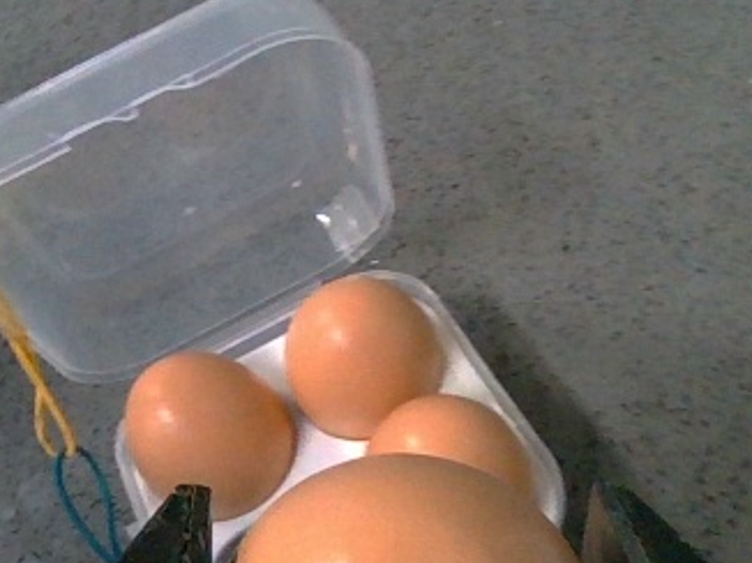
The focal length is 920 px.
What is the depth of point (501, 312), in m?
0.29
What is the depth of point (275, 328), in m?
0.26
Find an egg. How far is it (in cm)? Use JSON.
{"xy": [363, 351], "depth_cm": 22.8}
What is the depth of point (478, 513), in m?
0.09
